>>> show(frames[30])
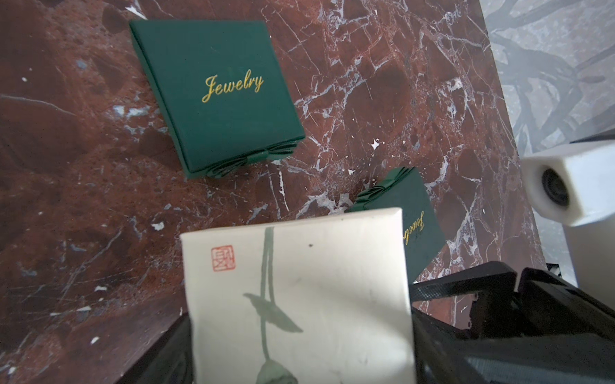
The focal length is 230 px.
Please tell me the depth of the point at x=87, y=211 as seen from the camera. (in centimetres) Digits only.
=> 13.6
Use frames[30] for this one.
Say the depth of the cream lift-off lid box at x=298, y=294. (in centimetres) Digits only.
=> 8.7
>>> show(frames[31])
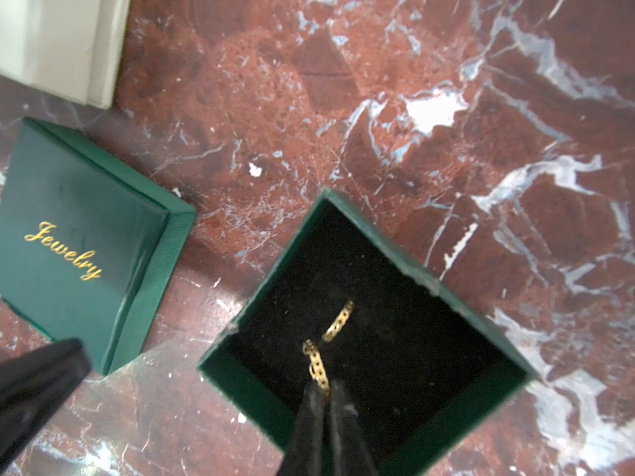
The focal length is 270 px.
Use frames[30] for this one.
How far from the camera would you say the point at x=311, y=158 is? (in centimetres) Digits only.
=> 21.9
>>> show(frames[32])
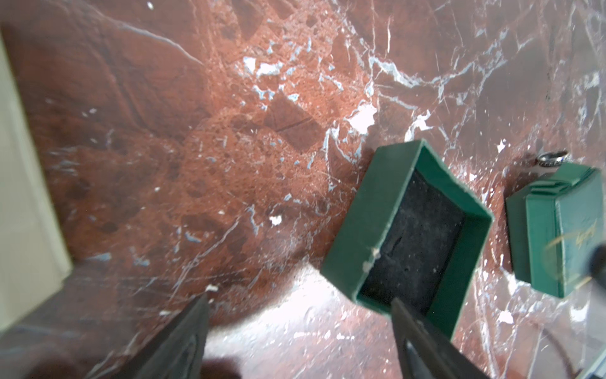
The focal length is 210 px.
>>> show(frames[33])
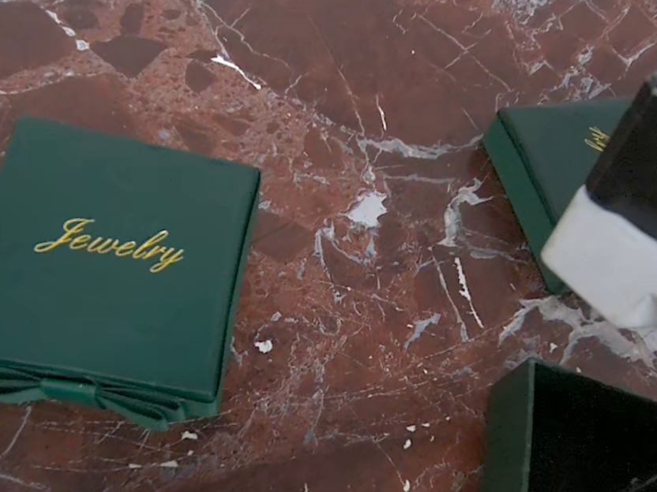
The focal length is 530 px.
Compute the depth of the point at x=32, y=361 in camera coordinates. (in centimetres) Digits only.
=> 15.2
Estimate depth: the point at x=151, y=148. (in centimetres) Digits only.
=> 19.7
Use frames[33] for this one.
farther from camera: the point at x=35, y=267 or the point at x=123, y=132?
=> point at x=123, y=132
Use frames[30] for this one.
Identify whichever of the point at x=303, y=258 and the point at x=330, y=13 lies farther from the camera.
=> point at x=330, y=13
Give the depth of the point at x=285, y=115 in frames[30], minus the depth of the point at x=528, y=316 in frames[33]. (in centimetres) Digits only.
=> -6.2
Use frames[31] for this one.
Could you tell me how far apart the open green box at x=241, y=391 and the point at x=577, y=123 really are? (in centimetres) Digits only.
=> 15.6
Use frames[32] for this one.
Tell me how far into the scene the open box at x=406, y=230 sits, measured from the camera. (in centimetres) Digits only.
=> 12.5
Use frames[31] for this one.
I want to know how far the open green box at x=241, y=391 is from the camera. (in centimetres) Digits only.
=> 10.6
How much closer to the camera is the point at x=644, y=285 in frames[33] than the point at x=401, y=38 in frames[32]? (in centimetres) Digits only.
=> 3.3
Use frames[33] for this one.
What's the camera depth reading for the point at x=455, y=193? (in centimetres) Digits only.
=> 26.0
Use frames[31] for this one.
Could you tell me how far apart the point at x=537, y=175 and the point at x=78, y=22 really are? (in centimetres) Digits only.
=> 18.8
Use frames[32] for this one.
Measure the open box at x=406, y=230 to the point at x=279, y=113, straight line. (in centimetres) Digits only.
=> 9.5
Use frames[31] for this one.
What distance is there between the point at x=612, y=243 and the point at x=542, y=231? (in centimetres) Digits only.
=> 2.3
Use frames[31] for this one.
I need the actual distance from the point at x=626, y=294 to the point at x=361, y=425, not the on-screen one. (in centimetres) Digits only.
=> 11.1
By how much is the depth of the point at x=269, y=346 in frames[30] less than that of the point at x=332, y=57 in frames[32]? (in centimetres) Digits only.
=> 3.4
